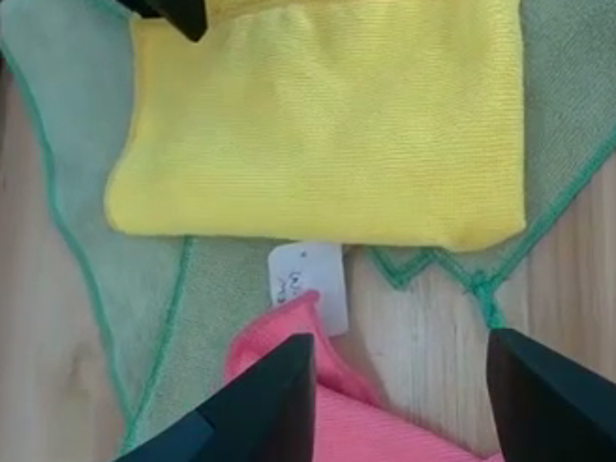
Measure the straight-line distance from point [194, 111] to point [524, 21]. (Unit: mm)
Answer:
163
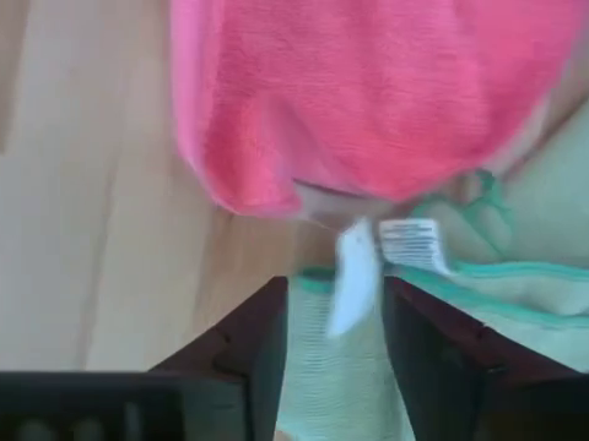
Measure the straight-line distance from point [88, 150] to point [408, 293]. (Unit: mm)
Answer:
150
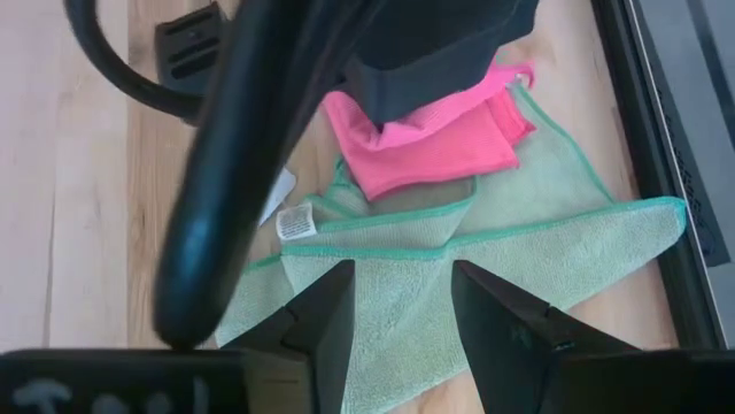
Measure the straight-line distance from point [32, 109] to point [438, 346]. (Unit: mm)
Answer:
324
